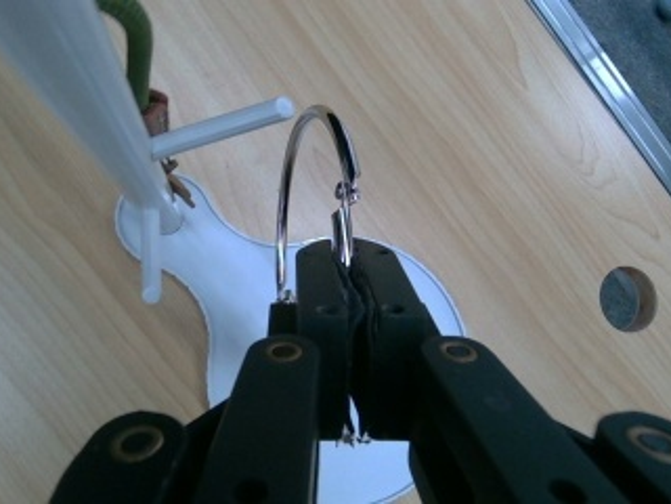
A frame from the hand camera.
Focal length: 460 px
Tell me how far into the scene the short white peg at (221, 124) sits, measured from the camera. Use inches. That's 5.5 in.
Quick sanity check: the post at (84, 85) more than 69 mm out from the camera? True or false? true
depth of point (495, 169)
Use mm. I'd say 339 mm.
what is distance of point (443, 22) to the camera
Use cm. Point (443, 22) sits about 34.3 cm away.
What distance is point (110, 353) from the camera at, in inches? Approximately 10.5 in.
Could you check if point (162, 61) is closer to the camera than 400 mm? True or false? true
